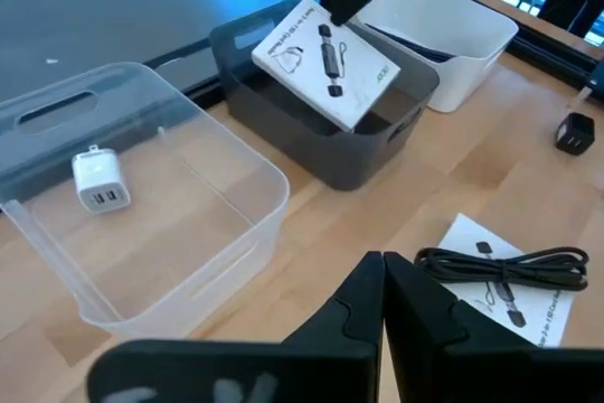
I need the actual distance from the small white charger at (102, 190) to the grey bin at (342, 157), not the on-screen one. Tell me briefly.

Just about 19.1 cm.

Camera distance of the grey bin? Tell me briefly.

30.9 cm, roughly.

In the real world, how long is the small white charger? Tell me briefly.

About 5.1 cm.

